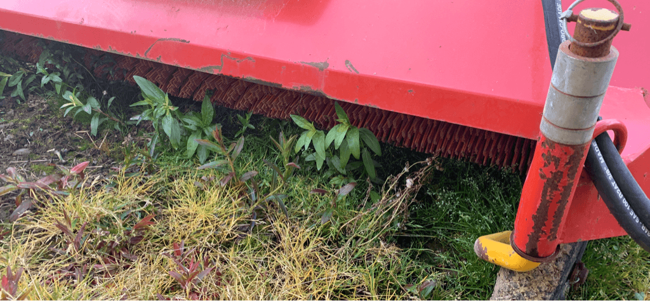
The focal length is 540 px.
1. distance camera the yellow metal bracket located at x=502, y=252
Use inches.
roughly 26.6 inches
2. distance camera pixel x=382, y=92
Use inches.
roughly 29.2 inches
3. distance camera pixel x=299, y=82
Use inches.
roughly 31.1 inches
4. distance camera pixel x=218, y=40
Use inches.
roughly 32.6 inches
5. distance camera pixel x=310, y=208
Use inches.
roughly 35.7 inches
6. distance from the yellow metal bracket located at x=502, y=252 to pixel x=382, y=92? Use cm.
roughly 25.8 centimeters
